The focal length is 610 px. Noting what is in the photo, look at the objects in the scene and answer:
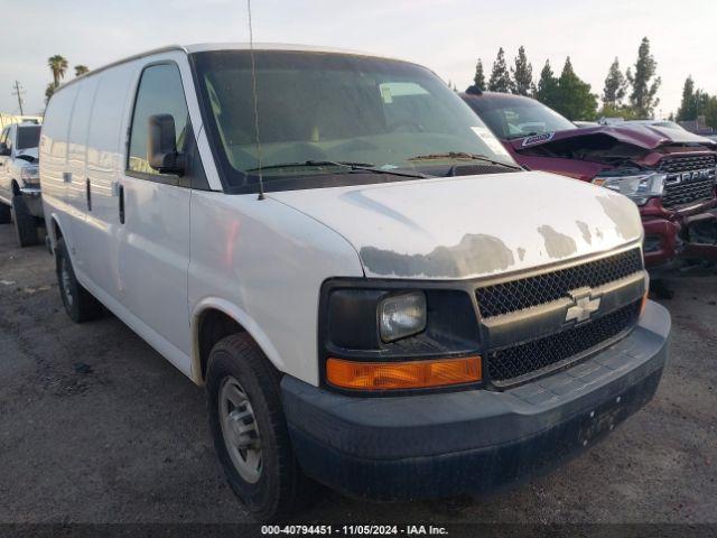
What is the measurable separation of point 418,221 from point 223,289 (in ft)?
2.99

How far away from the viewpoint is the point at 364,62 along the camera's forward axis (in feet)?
11.6

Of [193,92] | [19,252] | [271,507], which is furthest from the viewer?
[19,252]

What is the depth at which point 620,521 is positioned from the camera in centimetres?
262

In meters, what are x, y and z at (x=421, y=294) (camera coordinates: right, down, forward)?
(0.22, 0.09, 2.09)

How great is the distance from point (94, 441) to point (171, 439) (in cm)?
45

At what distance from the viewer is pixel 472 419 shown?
2.00 m

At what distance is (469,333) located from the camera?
6.86 ft

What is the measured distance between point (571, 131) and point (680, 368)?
255 centimetres

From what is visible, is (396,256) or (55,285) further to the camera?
(55,285)

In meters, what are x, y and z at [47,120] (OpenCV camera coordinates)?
(-3.06, -1.46, 6.01)

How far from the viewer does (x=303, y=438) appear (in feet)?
7.01

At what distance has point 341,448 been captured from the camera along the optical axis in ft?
6.56

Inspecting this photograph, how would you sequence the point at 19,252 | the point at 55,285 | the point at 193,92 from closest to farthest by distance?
the point at 193,92 → the point at 55,285 → the point at 19,252

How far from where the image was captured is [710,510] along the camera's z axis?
267 cm

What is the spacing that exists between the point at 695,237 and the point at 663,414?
2673mm

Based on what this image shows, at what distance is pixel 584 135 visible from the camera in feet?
18.8

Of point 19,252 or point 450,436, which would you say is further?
point 19,252

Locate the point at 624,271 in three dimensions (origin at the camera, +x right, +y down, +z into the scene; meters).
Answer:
(1.19, 0.01, 2.73)

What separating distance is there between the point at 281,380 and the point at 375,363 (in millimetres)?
432

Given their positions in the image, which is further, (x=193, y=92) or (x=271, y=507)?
(x=193, y=92)

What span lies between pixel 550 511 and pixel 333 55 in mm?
2590

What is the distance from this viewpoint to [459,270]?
81.7 inches
